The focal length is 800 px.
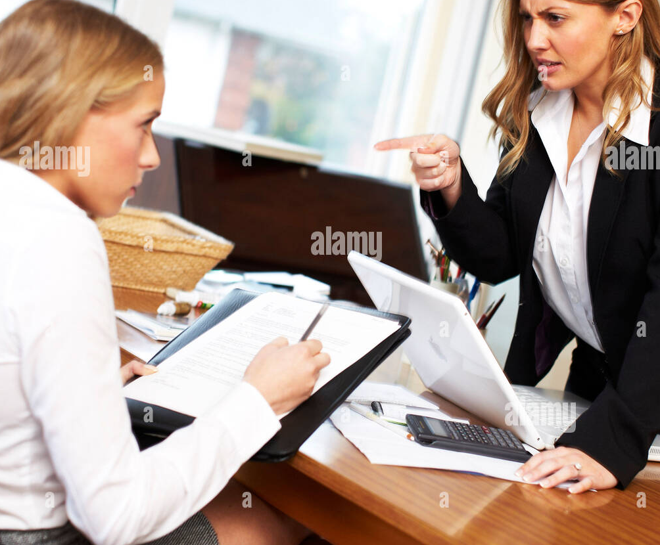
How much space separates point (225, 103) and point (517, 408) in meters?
2.61

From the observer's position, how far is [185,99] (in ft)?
11.1

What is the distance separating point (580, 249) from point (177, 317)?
0.83 metres

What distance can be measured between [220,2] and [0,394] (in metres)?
2.81

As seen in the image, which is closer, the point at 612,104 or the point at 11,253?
the point at 11,253

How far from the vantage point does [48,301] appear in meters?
0.76

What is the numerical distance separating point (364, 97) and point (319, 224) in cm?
119

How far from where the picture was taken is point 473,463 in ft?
3.52

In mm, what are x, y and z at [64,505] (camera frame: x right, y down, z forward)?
(-289, 254, 874)

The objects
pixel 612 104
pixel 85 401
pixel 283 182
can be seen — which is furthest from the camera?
pixel 283 182

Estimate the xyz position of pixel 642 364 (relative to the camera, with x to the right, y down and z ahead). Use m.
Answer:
(0.46, 0.14, 1.17)

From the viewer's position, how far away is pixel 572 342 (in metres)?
2.82

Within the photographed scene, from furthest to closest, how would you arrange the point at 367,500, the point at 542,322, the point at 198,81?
the point at 198,81, the point at 542,322, the point at 367,500

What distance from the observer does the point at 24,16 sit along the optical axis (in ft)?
2.79

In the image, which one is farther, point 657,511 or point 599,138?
point 599,138

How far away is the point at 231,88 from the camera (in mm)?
3481

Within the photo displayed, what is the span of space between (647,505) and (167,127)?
7.95 feet

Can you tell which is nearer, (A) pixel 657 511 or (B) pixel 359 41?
(A) pixel 657 511

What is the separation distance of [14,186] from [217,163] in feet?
6.30

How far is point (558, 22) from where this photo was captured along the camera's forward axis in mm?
1364

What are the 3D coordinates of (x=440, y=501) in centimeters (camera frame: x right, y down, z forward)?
(13, 27, 93)

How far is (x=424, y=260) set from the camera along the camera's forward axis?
2.90 meters

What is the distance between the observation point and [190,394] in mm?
1061
